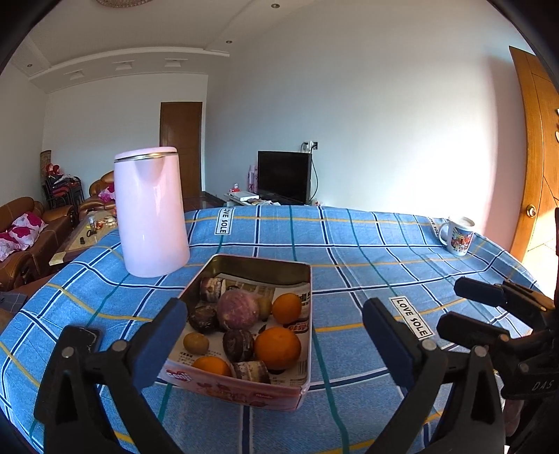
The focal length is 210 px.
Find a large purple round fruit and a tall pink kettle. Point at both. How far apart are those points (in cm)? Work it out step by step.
Large purple round fruit: pixel (237, 306), depth ~ 21.8 cm
Tall pink kettle: pixel (150, 212), depth ~ 30.0 cm
Offset across the image ~ 19.6 cm
Depth offset = 30.0 - 21.8 = 8.2 cm
Distance = sqrt(offset across the image**2 + depth offset**2) = sqrt(19.6**2 + 8.2**2) = 21.2 cm
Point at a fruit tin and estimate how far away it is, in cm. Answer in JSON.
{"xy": [280, 275], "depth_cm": 32.3}
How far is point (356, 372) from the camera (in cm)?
18.0
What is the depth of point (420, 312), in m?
0.258
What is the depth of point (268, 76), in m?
2.001
